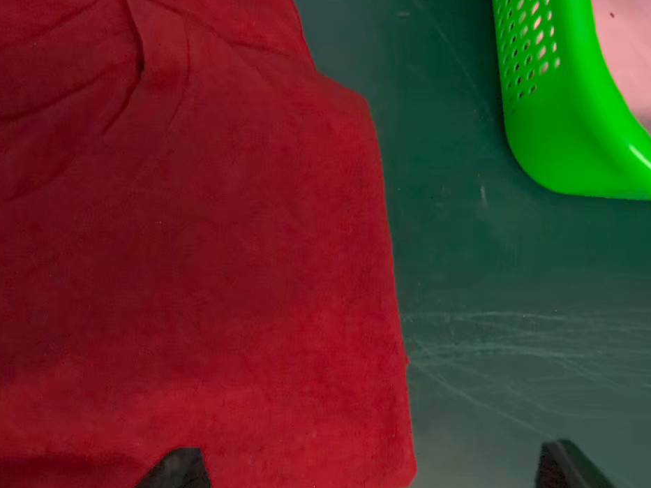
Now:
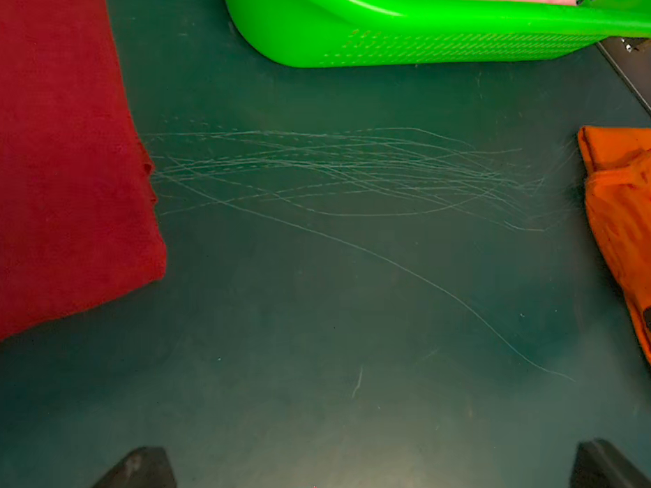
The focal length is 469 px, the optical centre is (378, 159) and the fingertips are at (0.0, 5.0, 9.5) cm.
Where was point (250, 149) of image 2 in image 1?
[488, 333]
